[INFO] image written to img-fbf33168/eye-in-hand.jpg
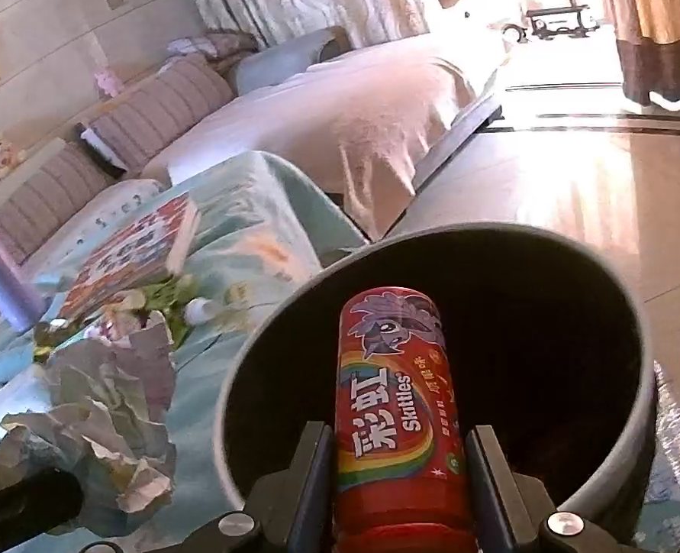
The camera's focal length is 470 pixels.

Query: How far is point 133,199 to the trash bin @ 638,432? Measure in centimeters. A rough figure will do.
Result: 174 centimetres
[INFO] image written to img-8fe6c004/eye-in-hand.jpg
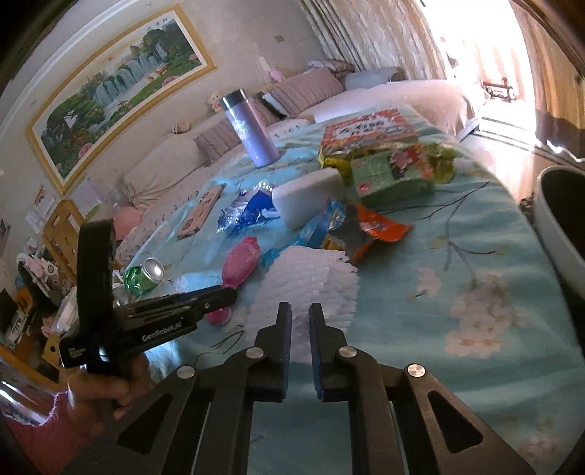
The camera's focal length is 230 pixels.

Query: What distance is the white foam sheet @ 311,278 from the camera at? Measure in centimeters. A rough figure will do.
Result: 15 centimetres
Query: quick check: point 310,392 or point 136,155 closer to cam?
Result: point 310,392
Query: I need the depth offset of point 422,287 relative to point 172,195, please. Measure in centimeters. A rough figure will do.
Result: -138 centimetres
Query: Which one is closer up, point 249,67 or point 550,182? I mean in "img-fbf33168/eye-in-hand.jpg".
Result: point 550,182
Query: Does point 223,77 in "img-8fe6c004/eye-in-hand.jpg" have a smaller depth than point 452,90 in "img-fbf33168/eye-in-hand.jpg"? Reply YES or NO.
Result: NO
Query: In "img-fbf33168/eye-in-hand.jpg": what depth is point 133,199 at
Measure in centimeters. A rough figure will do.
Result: 160 centimetres
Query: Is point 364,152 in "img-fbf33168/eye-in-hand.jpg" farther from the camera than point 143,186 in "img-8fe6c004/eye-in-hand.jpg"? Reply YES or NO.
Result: NO
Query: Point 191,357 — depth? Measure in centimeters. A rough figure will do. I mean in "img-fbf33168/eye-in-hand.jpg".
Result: 32 centimetres
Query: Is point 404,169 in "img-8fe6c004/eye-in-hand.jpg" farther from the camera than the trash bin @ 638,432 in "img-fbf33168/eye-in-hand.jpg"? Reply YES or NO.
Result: YES
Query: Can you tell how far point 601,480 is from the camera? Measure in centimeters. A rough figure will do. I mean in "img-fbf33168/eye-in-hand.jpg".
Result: 12 centimetres
